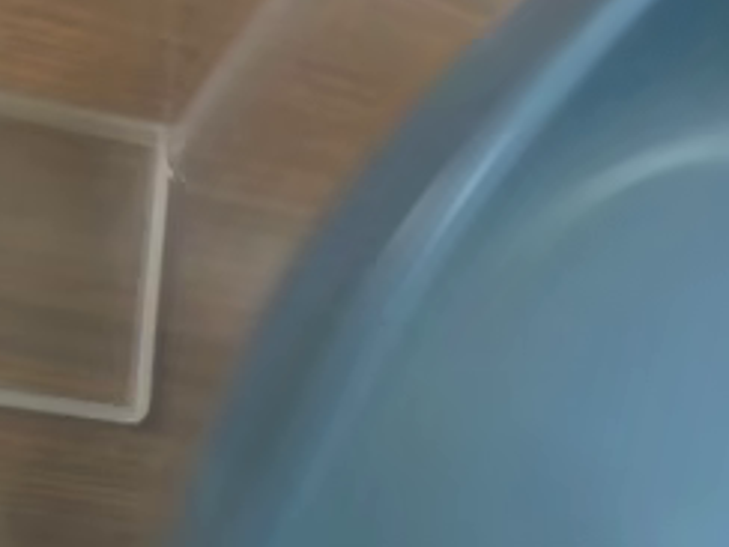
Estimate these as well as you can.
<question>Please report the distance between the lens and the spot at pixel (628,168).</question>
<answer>roughly 12.5 cm</answer>
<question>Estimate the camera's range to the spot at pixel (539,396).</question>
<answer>roughly 12.8 cm</answer>
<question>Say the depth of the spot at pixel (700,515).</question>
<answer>roughly 14.7 cm</answer>
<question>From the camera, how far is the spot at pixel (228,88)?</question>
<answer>roughly 26.4 cm</answer>
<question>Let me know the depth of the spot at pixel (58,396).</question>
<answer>roughly 21.4 cm</answer>
